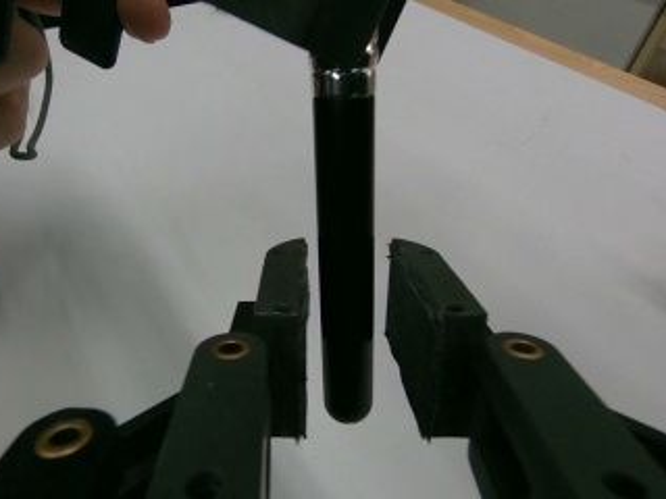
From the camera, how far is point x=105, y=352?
0.191 metres.

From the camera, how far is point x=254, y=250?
0.239 metres.

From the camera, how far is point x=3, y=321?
0.197 metres.

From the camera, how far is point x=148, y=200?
0.259 metres.

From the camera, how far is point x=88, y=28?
0.124 metres.

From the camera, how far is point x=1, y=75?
0.120 metres.

